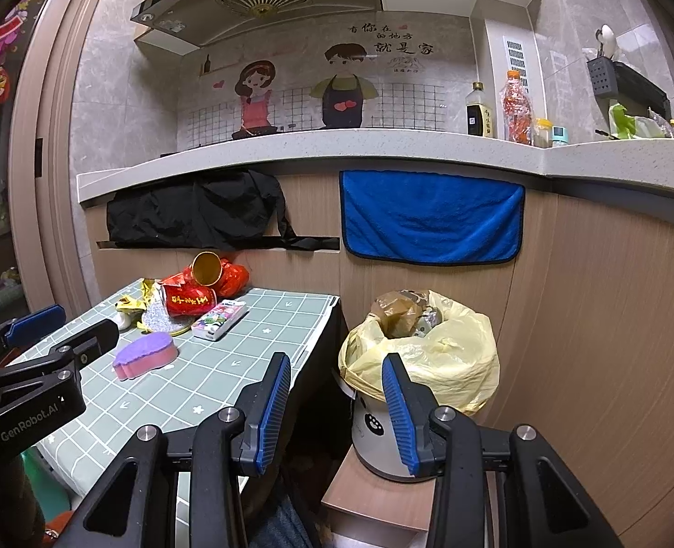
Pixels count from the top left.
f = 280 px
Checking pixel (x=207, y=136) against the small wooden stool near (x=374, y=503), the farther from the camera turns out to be pixel (x=207, y=136).
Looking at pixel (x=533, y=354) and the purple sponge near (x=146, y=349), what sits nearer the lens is the purple sponge near (x=146, y=349).
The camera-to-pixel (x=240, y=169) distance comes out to 54.7 centimetres.
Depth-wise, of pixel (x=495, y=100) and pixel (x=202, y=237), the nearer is pixel (x=202, y=237).
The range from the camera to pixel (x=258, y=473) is 6.1 centimetres.
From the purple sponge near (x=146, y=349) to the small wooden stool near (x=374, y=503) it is 47.4 centimetres.
